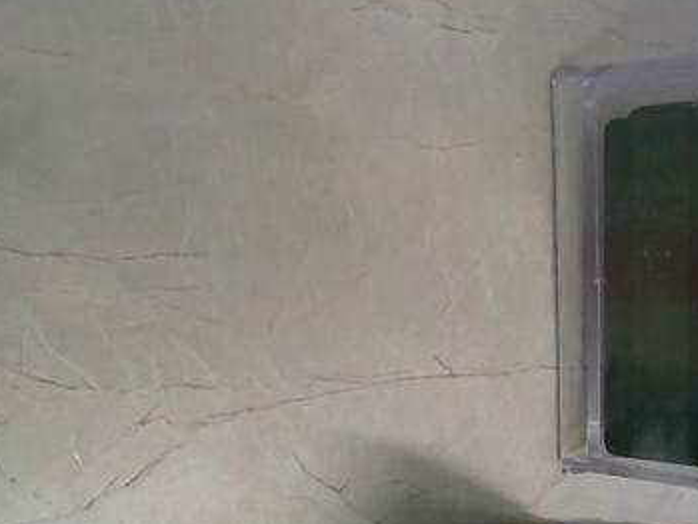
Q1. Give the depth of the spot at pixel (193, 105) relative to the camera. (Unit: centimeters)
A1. 15.2

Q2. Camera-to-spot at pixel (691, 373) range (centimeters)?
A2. 19.6

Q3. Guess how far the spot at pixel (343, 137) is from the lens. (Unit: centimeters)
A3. 17.0

